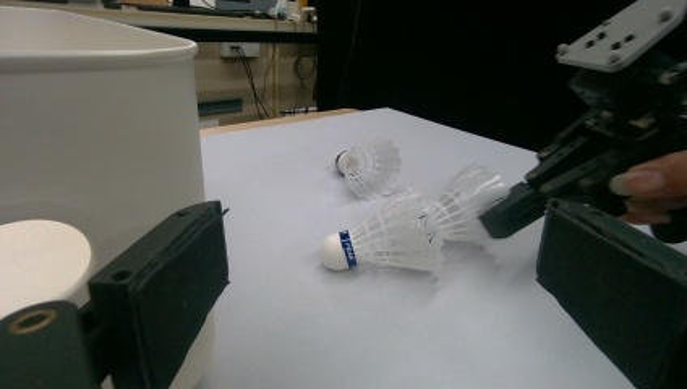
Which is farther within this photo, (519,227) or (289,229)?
(289,229)

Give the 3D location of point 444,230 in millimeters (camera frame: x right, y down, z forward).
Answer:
(72, 26, 252)

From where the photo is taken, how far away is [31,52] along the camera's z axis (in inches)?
2.78

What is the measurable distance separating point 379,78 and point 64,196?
157.9cm

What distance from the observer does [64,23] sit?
232mm

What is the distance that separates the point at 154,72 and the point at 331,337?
161 mm

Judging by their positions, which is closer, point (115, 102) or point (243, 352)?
point (115, 102)

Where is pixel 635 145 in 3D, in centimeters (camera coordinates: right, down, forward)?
(17.0, -2.9, 20.3)

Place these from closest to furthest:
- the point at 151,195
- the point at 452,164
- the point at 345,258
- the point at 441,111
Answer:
the point at 151,195 → the point at 345,258 → the point at 452,164 → the point at 441,111

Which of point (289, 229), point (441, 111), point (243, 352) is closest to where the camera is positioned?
point (243, 352)

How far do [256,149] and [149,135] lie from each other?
36.1 cm

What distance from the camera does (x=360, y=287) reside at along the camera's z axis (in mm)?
237

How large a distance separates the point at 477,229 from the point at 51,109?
0.242 meters

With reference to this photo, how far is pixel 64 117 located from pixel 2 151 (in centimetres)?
1.3

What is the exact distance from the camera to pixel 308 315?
21.1cm

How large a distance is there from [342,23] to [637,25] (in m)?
1.408

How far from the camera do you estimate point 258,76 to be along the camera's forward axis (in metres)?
1.632

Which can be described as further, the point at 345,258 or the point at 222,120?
the point at 222,120

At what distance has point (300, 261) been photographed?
25.6 cm

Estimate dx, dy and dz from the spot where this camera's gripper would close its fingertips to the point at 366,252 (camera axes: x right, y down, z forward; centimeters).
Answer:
(0.6, 3.2, 12.7)

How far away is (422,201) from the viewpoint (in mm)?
251

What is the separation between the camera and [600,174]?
206 mm

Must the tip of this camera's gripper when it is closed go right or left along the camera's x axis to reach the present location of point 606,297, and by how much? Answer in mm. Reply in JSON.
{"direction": "right", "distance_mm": 45}

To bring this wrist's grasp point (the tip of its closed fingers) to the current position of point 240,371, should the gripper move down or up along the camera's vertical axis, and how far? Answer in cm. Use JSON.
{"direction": "down", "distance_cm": 8.1}

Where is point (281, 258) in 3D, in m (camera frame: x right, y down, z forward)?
(-0.046, 0.047, 0.257)

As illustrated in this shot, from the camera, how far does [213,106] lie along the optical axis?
1553mm

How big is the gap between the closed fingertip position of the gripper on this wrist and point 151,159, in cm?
6.8
